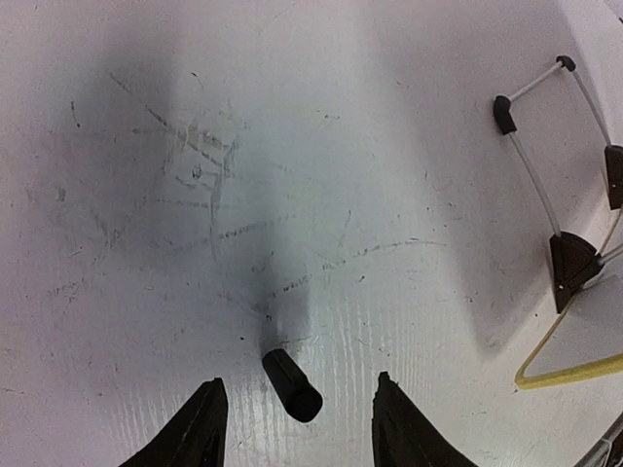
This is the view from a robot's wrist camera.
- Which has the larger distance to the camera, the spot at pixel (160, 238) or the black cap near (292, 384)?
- I'd go with the spot at pixel (160, 238).
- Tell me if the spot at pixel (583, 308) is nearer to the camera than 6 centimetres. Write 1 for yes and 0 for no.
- 0
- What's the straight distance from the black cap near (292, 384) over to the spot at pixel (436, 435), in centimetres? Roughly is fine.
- Close to 5 centimetres.
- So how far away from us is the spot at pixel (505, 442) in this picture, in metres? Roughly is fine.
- Close to 0.18 metres.
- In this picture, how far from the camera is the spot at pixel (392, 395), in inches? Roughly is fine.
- Its depth is about 3 inches.
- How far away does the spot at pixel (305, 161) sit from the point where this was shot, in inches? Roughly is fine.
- 6 inches or so.
